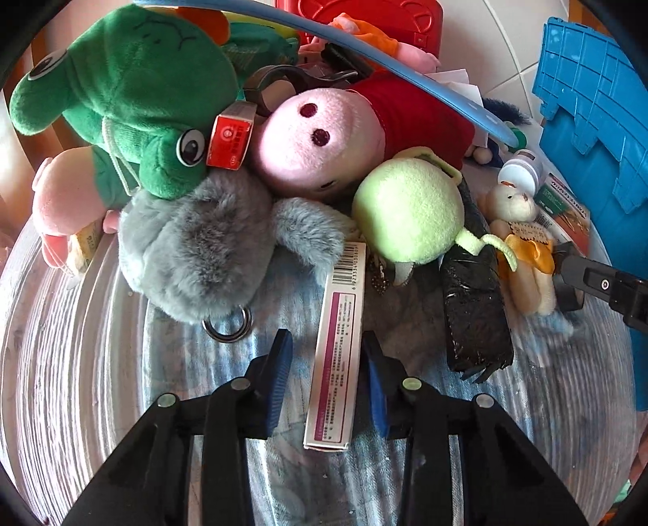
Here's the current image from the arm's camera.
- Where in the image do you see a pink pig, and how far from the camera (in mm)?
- (319, 141), 92 mm
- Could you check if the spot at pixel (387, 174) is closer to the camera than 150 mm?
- yep
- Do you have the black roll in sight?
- yep
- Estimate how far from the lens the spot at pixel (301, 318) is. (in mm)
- roughly 131 mm
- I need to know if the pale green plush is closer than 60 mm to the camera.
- nope
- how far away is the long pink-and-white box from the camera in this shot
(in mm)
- roughly 101 mm
